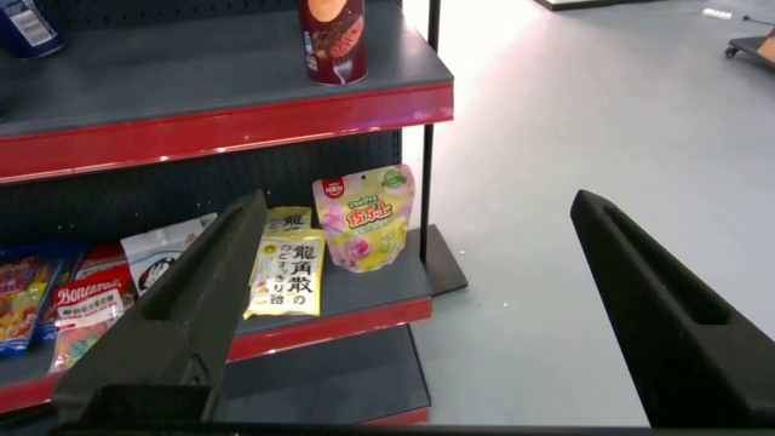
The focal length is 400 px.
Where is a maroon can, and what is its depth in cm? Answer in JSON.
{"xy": [332, 17], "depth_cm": 38.1}
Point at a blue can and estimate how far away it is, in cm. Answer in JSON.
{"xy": [30, 40], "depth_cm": 48.0}
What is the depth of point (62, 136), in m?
0.376
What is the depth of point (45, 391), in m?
0.657
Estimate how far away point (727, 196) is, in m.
1.835
